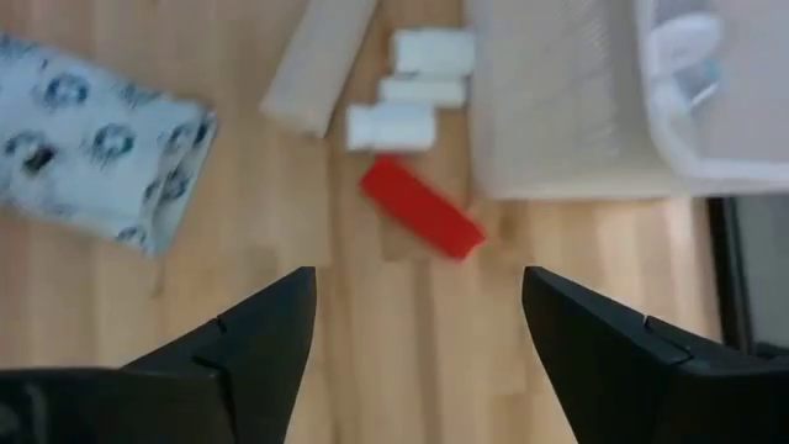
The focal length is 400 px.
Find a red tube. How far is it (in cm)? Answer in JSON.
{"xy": [421, 211], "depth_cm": 33.1}
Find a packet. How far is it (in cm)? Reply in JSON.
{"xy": [100, 141], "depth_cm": 26.4}
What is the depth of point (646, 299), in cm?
40.4
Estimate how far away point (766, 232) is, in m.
0.433
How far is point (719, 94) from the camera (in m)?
0.395
